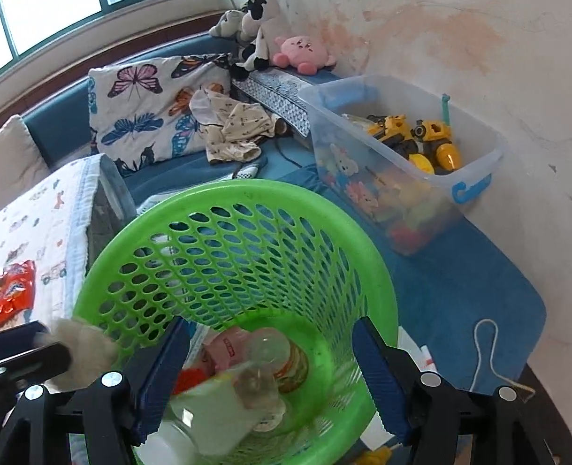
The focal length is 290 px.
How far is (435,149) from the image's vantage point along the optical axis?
56.4cm

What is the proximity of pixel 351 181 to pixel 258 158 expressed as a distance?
13.54 inches

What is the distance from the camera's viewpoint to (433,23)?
0.491m

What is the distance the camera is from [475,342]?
0.451m

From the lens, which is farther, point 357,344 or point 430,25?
point 430,25

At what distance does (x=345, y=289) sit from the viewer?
247mm

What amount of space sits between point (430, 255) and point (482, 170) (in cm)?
23.7

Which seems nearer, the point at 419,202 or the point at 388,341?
the point at 388,341

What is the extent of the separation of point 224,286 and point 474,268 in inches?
21.73

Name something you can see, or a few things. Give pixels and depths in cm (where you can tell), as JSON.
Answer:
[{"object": "blue cover", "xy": [456, 282], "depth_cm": 54.5}, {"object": "green basket", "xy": [231, 207], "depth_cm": 28.0}, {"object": "clear toy bin", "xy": [480, 169]}]

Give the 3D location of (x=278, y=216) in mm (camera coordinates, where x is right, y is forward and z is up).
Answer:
(-7, 271, 15)

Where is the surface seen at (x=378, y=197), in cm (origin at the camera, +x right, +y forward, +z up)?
(19.3, 58.0, 7.4)

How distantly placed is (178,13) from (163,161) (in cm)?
121.3

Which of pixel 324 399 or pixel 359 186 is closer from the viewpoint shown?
pixel 324 399

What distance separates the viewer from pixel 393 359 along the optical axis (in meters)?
0.086

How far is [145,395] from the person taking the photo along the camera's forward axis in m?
0.065

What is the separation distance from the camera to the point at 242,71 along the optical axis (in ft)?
3.376

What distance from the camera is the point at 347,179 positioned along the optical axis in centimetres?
65.8
